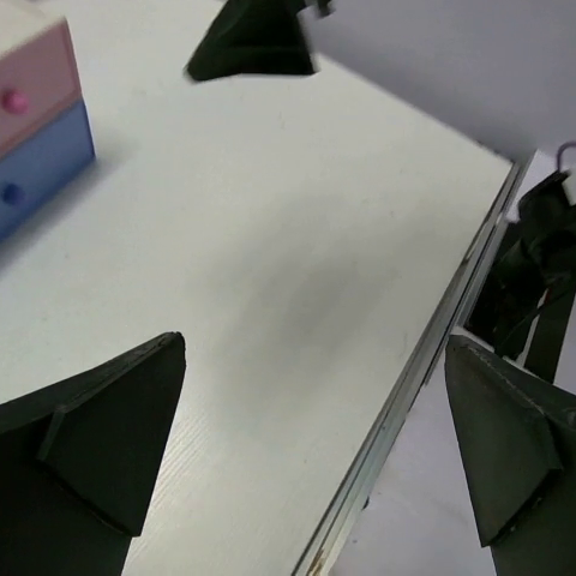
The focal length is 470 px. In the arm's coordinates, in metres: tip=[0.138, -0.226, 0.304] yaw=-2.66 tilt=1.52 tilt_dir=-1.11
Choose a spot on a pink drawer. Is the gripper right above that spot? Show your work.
Pink drawer: pixel (22, 90)
Where the gripper would land: (234, 521)
Error right in the picture ≈ -0.230 m
Error up in the picture ≈ 0.302 m
Picture right, in the arm's axes = (cos(yaw), sin(yaw)) = (cos(-2.66), sin(-2.66)) = (-0.886, -0.463)
Picture up, in the arm's axes = (-sin(yaw), cos(yaw)) = (0.463, -0.886)
Move = error right * picture right + error up * picture up = -0.230 * (-0.886, -0.463) + 0.302 * (0.463, -0.886) = (0.344, -0.161) m
New position = tip + move = (0.138, -0.226) + (0.344, -0.161) = (0.482, -0.387) m
Distance to move = sqrt(0.344^2 + (-0.161)^2) = 0.380 m
Lined up (within 0.02 m)? 0.380 >= 0.02, so no
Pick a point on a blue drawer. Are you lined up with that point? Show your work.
Blue drawer: pixel (11, 191)
Where the gripper would land: (234, 521)
Error right in the picture ≈ -0.246 m
Error up in the picture ≈ 0.263 m
Picture right, in the arm's axes = (cos(yaw), sin(yaw)) = (cos(-2.66), sin(-2.66)) = (-0.886, -0.463)
Picture up, in the arm's axes = (-sin(yaw), cos(yaw)) = (0.463, -0.886)
Move = error right * picture right + error up * picture up = -0.246 * (-0.886, -0.463) + 0.263 * (0.463, -0.886) = (0.340, -0.119) m
New position = tip + move = (0.138, -0.226) + (0.340, -0.119) = (0.478, -0.345) m
Distance to move = sqrt(0.340^2 + (-0.119)^2) = 0.360 m
Lined up (within 0.02 m)? 0.360 >= 0.02, so no
